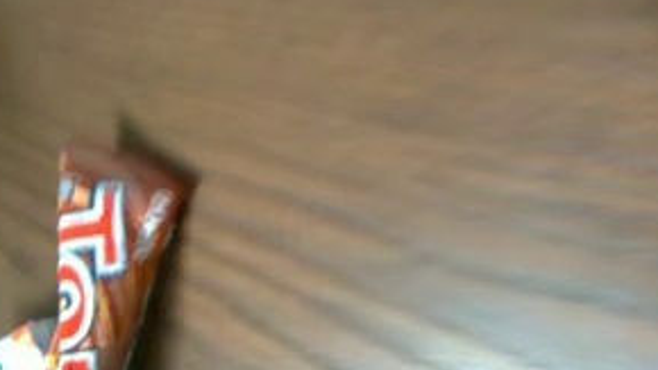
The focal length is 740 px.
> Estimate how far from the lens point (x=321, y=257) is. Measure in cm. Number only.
23.9
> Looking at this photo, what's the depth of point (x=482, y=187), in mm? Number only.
211
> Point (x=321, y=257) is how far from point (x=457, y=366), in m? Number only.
0.055
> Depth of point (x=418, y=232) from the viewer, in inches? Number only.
8.7
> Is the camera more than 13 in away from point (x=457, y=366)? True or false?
false
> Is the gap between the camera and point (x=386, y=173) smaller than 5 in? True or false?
false
